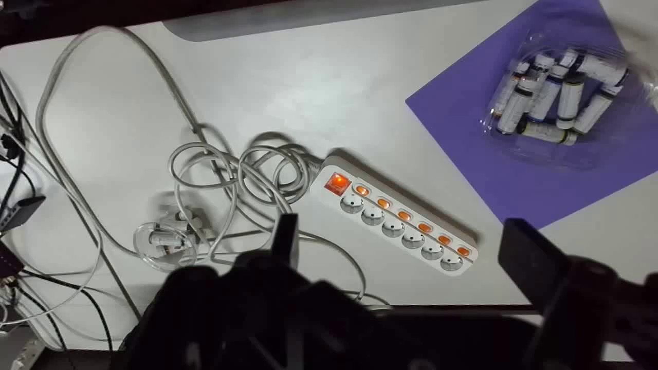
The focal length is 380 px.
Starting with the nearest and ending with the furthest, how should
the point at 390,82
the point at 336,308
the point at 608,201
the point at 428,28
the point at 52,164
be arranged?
the point at 336,308, the point at 428,28, the point at 390,82, the point at 608,201, the point at 52,164

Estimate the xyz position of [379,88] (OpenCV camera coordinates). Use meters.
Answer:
(0.072, -0.147, 0.560)

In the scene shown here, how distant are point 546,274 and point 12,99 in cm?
81.8

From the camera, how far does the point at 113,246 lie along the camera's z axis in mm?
796

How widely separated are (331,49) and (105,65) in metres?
0.358

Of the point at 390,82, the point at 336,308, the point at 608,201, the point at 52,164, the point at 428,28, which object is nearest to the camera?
the point at 336,308

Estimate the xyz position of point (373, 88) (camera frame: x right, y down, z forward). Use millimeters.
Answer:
(64, -146, 561)

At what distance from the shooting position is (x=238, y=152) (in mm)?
645

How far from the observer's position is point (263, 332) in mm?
115

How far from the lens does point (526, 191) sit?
61.7 cm

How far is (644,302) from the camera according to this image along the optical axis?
0.110m

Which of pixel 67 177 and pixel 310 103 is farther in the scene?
pixel 67 177

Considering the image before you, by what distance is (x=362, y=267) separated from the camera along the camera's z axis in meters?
0.751

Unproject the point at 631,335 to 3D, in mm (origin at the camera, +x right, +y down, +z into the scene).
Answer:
(91, 45, 115)

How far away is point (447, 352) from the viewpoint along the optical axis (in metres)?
0.082

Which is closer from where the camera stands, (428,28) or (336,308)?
(336,308)

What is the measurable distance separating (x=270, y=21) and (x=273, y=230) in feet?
1.229

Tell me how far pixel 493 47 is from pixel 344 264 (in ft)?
1.520

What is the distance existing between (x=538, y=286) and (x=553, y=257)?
0.043 feet

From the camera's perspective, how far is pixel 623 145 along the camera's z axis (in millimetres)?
555

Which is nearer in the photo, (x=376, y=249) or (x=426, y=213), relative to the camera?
(x=426, y=213)

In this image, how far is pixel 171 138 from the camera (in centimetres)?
64.4

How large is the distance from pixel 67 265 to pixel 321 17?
2.563 ft
